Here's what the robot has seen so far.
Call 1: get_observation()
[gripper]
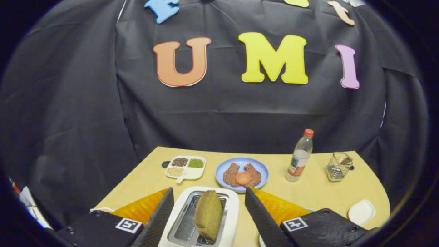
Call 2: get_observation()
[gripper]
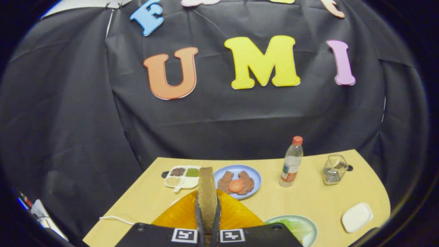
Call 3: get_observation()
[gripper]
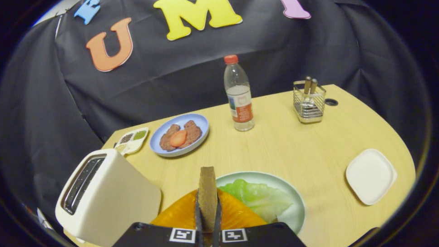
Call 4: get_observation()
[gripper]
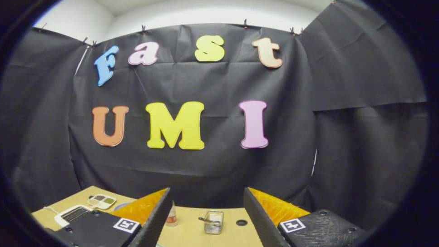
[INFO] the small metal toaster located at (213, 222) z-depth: 461 mm
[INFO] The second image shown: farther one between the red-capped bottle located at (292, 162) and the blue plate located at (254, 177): the blue plate
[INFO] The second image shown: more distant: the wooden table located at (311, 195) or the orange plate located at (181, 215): the wooden table
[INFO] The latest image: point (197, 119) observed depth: 845 mm
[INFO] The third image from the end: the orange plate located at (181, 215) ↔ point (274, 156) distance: 825 mm
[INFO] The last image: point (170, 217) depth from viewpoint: 471 mm
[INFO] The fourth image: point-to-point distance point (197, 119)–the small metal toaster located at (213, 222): 631 mm
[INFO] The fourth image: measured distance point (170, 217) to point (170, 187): 343 mm
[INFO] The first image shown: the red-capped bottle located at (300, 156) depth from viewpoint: 436 mm
